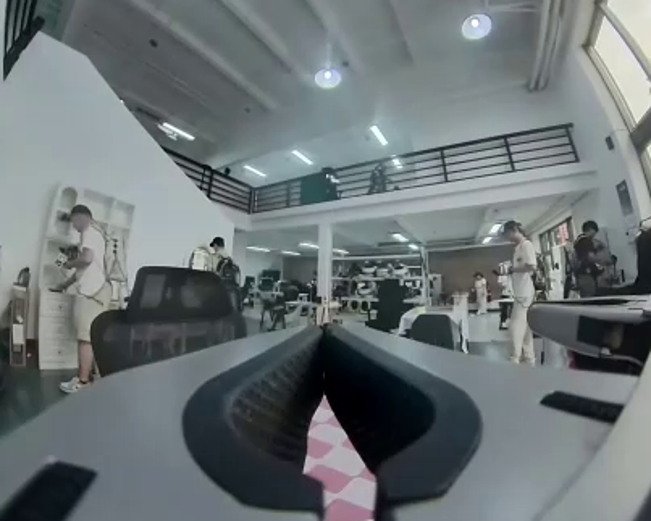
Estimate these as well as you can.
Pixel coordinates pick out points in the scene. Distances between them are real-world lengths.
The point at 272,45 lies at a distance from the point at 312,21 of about 1.1 meters.
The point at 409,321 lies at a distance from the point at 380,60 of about 6.1 meters.
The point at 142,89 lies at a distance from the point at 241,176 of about 4.2 meters.
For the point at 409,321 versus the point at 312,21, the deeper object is the point at 312,21.
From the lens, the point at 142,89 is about 4.7 meters away.
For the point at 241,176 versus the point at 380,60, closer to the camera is the point at 380,60.
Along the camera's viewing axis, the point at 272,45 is 4.3 meters out.
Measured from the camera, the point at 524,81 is 4.0 meters away.
